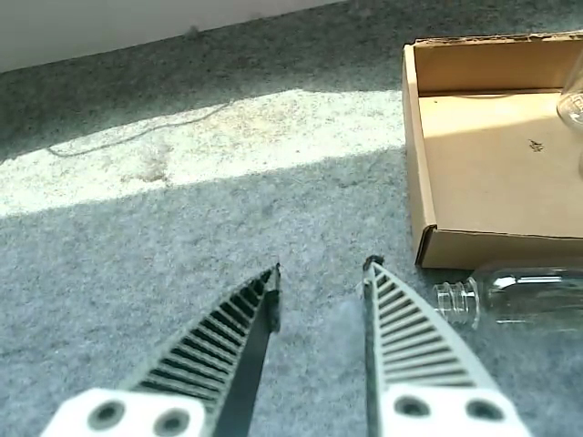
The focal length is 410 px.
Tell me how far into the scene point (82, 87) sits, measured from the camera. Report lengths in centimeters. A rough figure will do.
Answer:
37 centimeters.
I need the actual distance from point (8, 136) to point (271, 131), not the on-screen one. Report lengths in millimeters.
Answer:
226 millimeters.
